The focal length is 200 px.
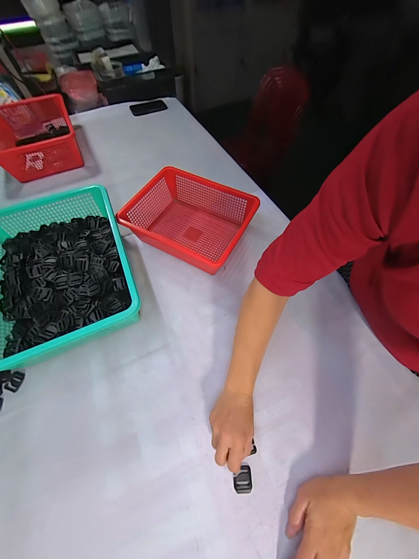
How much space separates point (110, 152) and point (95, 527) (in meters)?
1.002

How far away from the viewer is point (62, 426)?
1.251 feet

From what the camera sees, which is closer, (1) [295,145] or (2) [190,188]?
(2) [190,188]

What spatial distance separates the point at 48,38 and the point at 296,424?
1.903m

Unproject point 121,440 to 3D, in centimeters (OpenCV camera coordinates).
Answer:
(-16.1, 29.5, 37.0)

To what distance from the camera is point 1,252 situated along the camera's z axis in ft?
1.593

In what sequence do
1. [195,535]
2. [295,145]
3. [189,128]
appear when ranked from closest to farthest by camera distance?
[195,535]
[189,128]
[295,145]

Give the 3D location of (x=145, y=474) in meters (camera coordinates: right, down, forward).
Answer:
(-0.111, 0.338, 0.349)

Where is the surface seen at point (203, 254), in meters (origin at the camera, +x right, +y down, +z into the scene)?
(-0.016, -0.069, 0.560)

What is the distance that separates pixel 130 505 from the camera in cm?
33.2

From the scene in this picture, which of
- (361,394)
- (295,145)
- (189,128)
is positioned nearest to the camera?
(361,394)

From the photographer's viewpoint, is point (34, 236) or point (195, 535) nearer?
point (195, 535)

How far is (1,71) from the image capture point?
0.723 m

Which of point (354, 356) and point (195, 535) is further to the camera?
point (354, 356)

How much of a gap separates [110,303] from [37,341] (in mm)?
142

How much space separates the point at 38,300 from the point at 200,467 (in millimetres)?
453

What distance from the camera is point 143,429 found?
37.8cm

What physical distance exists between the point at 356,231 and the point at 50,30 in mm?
1732

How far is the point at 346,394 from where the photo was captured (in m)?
0.398

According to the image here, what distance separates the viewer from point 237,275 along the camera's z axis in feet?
1.730

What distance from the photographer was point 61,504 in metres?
0.332

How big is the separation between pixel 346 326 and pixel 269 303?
0.261 meters

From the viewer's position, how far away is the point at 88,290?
1.444 feet
